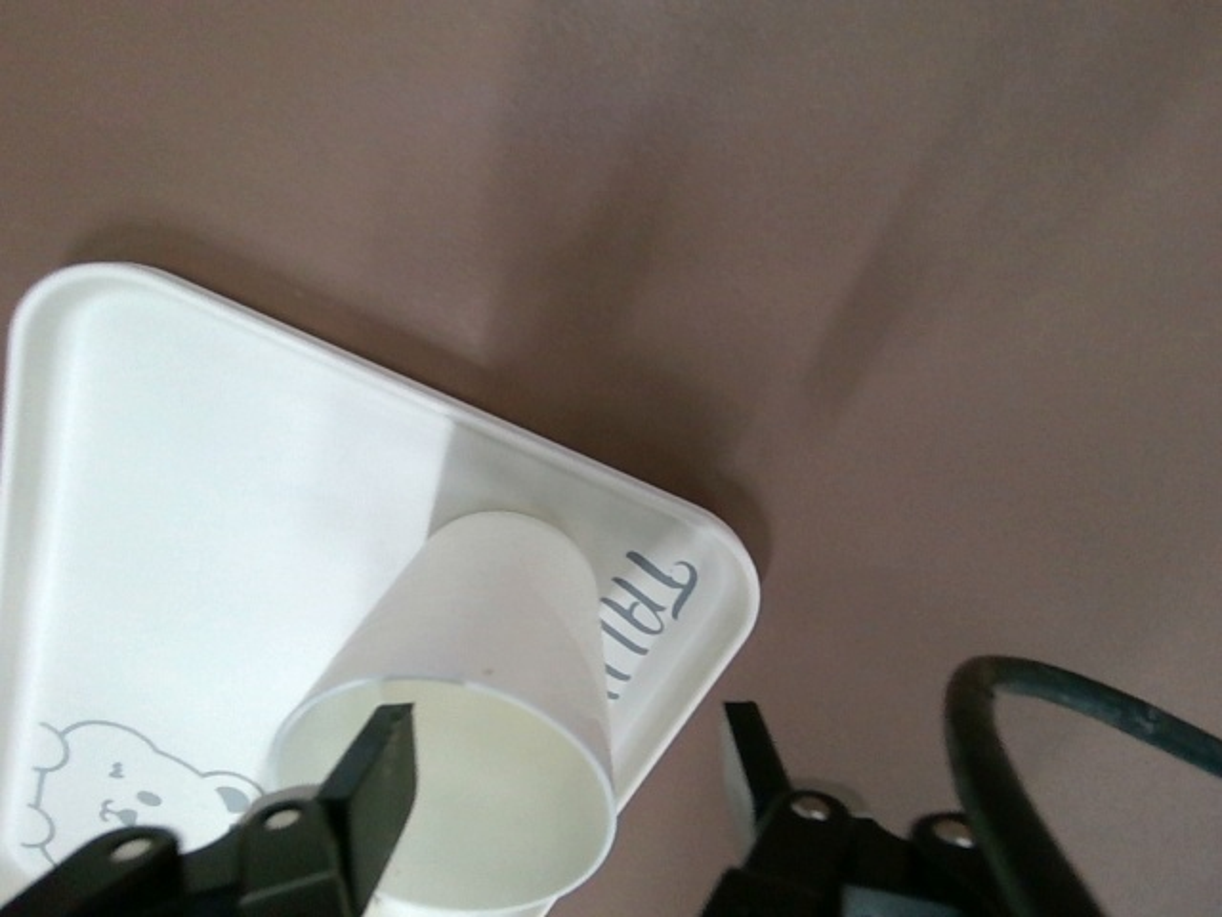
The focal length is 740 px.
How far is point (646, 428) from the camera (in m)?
0.211
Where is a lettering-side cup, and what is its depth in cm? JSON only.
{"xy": [482, 635], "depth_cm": 15.7}
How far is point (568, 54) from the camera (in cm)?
16.9
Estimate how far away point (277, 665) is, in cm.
25.4
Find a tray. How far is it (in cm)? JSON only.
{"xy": [222, 482], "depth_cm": 22.1}
